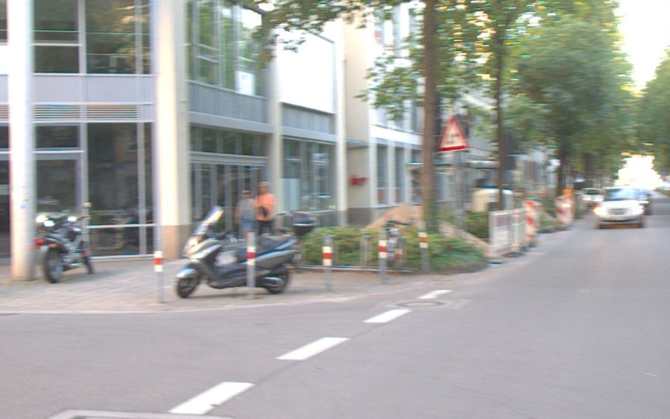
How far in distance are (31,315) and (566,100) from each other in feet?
108

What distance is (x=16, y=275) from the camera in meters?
19.1

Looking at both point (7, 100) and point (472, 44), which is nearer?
point (7, 100)

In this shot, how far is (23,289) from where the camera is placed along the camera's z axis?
54.8ft

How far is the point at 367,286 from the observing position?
16.8m

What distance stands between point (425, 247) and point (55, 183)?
8383 mm

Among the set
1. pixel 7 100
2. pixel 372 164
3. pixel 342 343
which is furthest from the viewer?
pixel 372 164

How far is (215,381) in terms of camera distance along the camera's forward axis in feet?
25.3

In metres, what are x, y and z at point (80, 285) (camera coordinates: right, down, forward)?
(-4.50, 1.27, 17.32)

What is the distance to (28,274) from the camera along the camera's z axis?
59.1ft

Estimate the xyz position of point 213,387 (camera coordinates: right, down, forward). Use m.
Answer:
(-0.95, 1.33, 7.66)

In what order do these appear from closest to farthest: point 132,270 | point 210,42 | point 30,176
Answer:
point 30,176 → point 132,270 → point 210,42

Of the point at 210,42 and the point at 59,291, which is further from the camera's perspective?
the point at 210,42

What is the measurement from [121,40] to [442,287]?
1492cm

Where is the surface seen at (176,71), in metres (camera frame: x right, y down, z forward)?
(-3.61, -3.00, 22.09)

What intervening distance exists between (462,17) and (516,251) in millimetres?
6646

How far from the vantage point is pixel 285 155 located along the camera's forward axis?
29704 mm

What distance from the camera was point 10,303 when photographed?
15021 mm

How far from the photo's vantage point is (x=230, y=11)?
2822 centimetres

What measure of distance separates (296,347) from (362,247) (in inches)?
422

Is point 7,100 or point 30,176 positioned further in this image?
point 7,100

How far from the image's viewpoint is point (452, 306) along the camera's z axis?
505 inches

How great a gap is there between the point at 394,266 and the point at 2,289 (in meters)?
7.08
